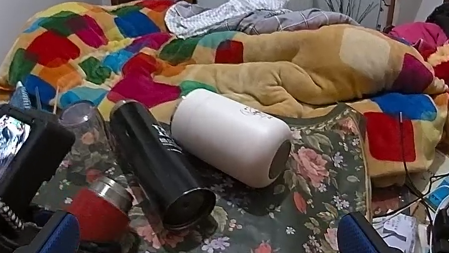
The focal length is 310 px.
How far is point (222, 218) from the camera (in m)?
0.34
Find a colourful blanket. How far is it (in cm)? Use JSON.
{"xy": [75, 52], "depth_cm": 86.1}
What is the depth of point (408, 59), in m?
0.61
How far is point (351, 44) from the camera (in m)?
0.63
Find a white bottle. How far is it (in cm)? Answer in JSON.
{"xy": [249, 144], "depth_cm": 32.3}
